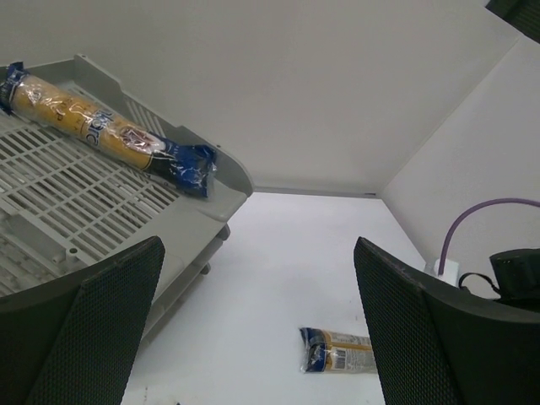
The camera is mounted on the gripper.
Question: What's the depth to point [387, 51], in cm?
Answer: Roughly 67.4 cm.

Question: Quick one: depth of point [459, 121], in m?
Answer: Roughly 0.897 m.

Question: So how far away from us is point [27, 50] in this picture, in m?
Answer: Roughly 0.465 m.

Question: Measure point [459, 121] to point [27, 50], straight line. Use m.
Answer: Roughly 0.963 m.

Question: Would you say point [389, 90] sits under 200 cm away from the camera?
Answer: Yes.

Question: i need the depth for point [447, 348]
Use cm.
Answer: Roughly 6.7 cm.

